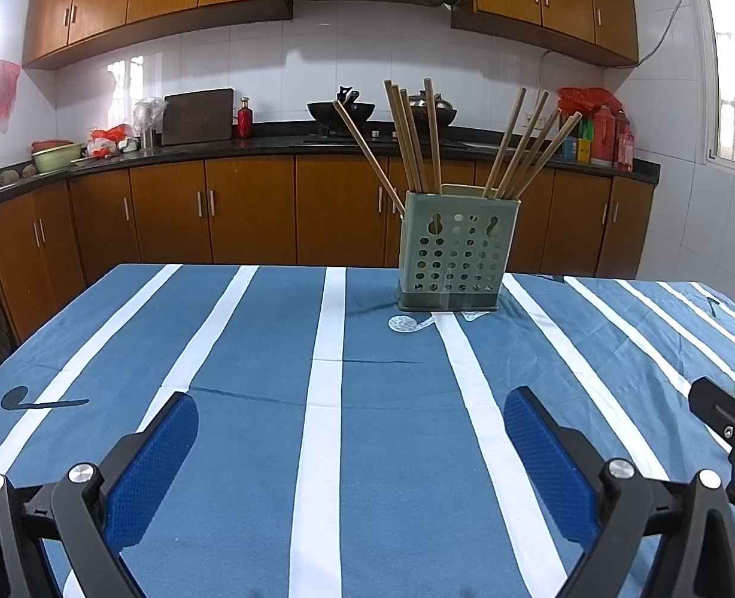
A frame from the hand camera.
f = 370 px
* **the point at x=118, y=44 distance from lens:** 4 ft.
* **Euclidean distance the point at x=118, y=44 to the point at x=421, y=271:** 7 ft.
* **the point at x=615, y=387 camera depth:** 1 ft.
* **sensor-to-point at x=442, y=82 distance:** 6 ft.
